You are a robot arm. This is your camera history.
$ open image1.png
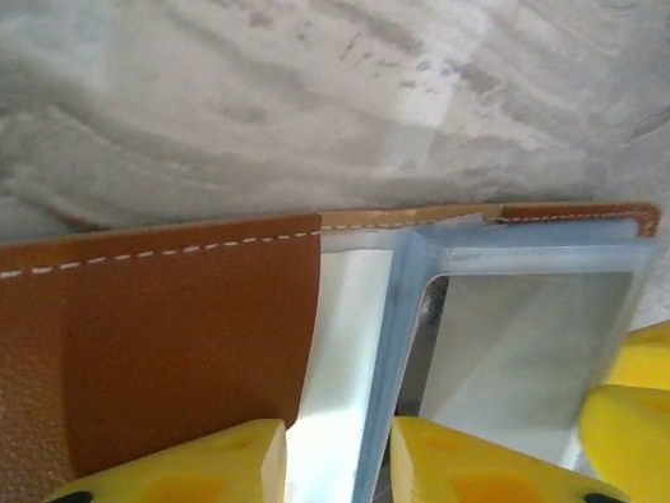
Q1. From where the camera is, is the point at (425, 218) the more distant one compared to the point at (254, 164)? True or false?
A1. true

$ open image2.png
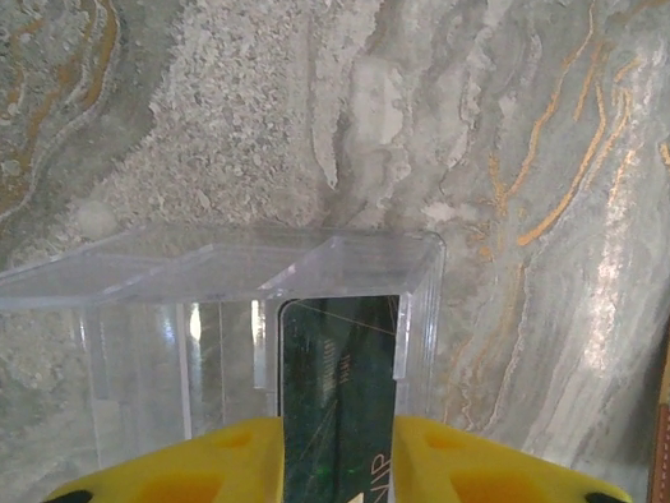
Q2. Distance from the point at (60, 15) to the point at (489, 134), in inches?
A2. My estimate is 5.0 inches.

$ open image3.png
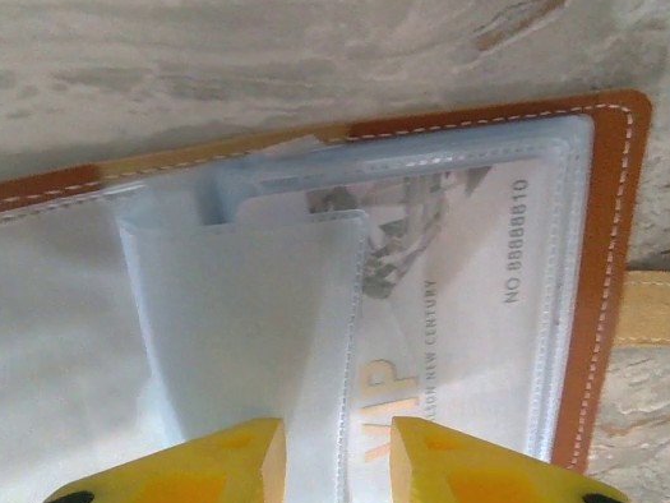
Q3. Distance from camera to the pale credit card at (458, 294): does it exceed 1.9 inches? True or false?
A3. true

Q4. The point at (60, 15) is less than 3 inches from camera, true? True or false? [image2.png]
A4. false

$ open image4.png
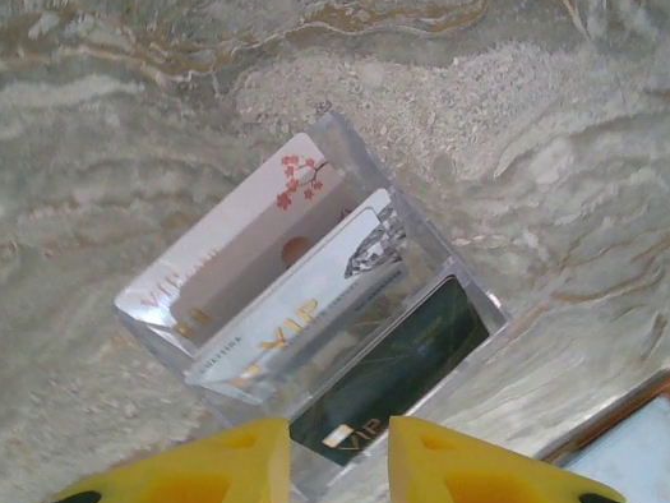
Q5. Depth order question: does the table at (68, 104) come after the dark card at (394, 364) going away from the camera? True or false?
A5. true

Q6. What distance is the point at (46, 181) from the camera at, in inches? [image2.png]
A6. 5.9 inches, roughly.

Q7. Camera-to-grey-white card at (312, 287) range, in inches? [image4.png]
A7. It's about 7.0 inches away.

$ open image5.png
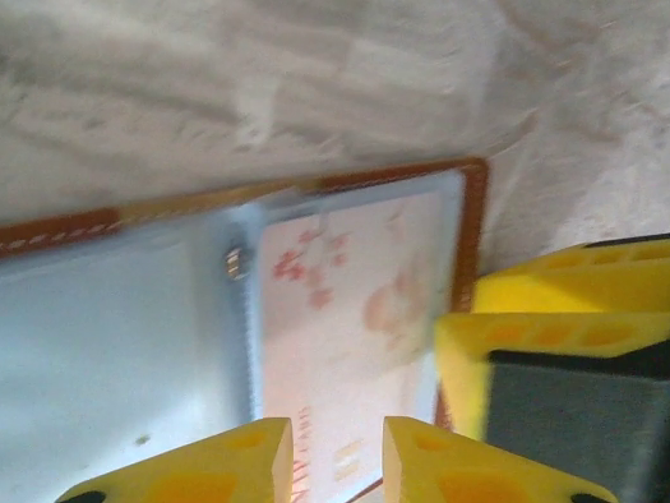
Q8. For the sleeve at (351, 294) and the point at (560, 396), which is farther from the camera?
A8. It's the sleeve at (351, 294).

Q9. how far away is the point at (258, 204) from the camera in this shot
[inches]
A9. Maybe 4.1 inches.

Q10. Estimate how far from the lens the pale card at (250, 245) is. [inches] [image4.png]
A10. Roughly 6.9 inches.

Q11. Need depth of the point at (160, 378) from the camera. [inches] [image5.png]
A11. Somewhere near 4.0 inches.

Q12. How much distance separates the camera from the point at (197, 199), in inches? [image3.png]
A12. Depth: 3.4 inches.

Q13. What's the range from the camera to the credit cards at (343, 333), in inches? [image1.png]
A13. Approximately 3.5 inches.

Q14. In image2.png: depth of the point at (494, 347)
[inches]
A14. Its depth is about 6.5 inches.

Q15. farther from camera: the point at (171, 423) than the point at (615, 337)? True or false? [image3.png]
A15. false

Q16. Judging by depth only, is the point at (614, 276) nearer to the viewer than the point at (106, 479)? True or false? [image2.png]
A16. false

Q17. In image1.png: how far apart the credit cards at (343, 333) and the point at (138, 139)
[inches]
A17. Straight line: 1.9 inches.

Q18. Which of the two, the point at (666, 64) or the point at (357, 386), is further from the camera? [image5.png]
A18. The point at (666, 64) is the farther one.

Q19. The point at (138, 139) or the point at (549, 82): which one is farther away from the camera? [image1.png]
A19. That's the point at (549, 82).

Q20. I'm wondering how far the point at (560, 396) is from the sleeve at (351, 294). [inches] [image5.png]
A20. I get 2.0 inches.

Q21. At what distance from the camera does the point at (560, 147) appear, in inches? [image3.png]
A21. The camera is 3.8 inches from the point at (560, 147).

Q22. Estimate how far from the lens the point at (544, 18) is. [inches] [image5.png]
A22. 5.6 inches from the camera.

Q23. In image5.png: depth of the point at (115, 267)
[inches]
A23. Depth: 3.6 inches.

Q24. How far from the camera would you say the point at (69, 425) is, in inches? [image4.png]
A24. 9.0 inches or so.

